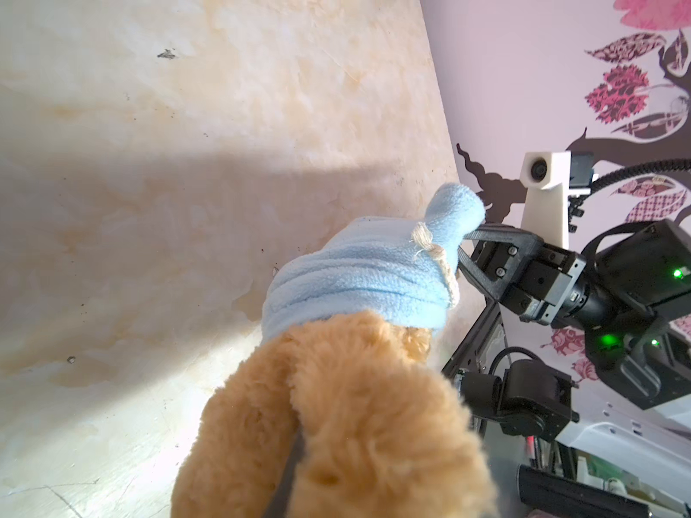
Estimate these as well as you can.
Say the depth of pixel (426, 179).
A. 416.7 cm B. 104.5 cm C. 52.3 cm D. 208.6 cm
C.
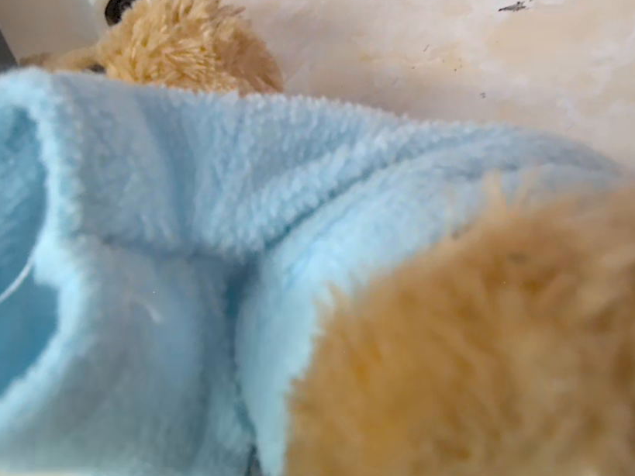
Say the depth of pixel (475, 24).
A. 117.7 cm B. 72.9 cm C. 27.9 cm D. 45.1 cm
C.
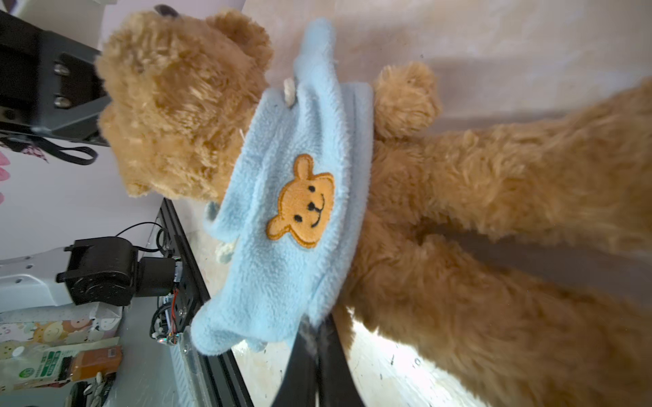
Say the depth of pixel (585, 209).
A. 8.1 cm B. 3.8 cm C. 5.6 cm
A.
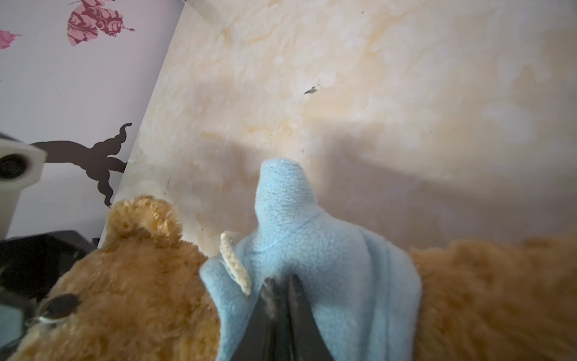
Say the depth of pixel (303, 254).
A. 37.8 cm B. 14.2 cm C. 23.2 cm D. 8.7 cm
D.
